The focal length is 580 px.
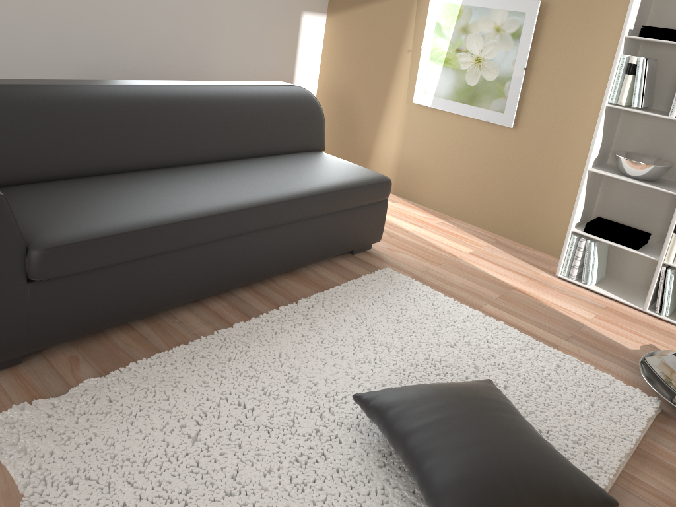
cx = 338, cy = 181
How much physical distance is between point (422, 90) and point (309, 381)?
2658mm

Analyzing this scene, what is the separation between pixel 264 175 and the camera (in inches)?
116

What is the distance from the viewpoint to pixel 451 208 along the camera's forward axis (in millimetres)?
4263

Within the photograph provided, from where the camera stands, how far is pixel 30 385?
1.94 m

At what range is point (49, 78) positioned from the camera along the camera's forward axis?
11.0 ft

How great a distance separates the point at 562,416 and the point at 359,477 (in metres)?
0.86

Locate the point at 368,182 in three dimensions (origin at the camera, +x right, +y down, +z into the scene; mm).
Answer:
(167, 5, 3166)

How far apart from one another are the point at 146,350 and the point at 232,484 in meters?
0.76

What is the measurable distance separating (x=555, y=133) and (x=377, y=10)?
1.68m

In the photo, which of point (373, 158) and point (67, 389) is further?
point (373, 158)

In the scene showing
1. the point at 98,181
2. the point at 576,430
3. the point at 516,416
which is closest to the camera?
the point at 516,416

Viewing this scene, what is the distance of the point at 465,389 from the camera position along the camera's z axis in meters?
1.92

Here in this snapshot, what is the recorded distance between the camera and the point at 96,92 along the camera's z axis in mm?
2668

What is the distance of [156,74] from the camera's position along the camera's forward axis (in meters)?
3.85

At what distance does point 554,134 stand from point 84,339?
2.91m

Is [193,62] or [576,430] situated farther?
[193,62]

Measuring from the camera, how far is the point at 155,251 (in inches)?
87.9

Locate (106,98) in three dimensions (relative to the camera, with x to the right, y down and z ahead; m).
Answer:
(-1.07, -0.38, 2.68)

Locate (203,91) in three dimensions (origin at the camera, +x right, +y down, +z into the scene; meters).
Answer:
(-0.72, -0.48, 3.10)

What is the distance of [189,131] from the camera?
295cm

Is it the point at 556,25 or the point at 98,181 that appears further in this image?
the point at 556,25

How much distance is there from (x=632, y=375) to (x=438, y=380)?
95 centimetres

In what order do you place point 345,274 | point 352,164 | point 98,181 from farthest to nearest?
point 352,164 > point 345,274 > point 98,181
